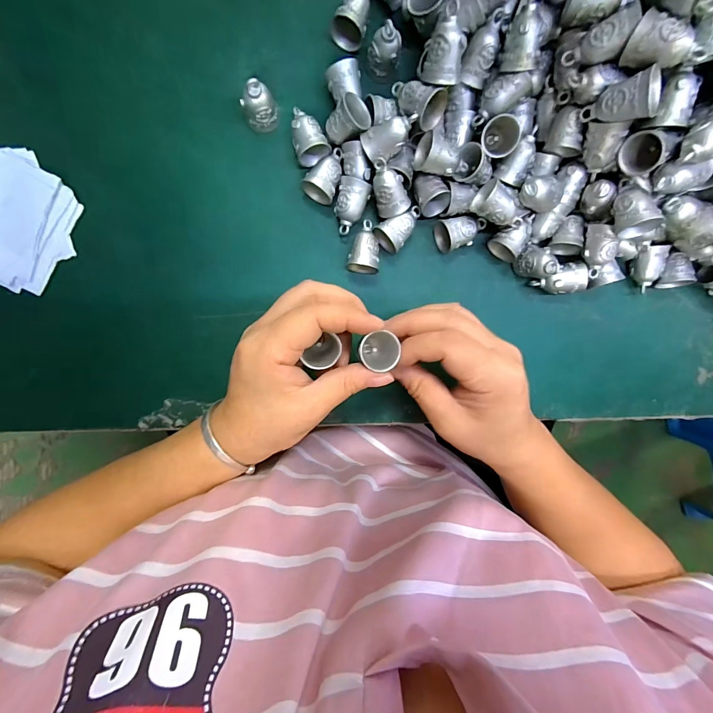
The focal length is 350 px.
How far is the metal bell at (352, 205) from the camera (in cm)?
25.8
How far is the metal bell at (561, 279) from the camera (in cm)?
27.4
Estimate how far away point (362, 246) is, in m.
0.253
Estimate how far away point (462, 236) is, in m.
0.253
